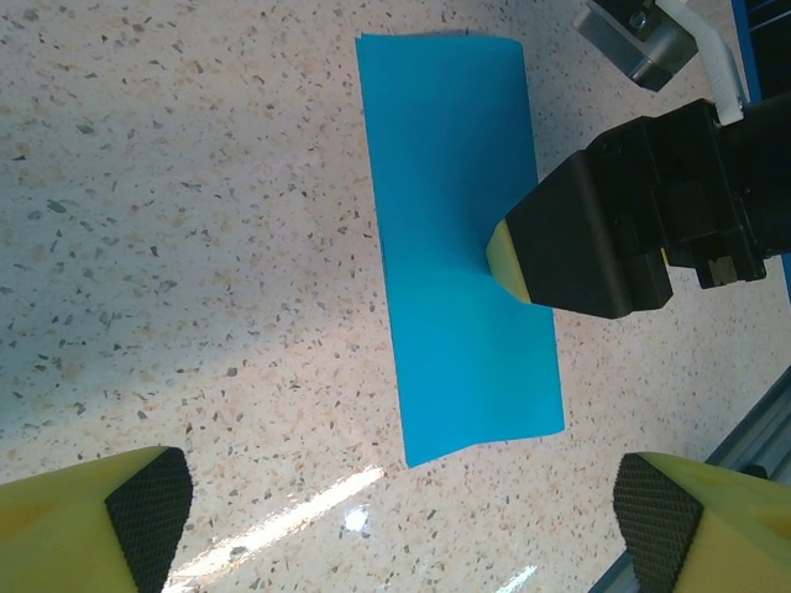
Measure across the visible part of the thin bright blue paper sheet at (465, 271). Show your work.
Physical size ~ 20.2 cm
Endpoints: (438, 36), (486, 441)
Apparent size = sqrt((486 - 438)**2 + (441 - 36)**2) = 408 px
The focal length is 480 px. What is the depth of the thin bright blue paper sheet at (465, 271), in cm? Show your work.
Depth = focal length * physical size / apparent size = 480 * 20.2 / 408 = 23.8 cm
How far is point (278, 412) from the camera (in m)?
0.178
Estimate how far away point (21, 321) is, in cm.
13.7
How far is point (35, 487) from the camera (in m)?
0.073
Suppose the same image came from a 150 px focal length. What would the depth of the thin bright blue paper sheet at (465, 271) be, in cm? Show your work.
Depth = focal length * physical size / apparent size = 150 * 20.2 / 408 = 7.4 cm
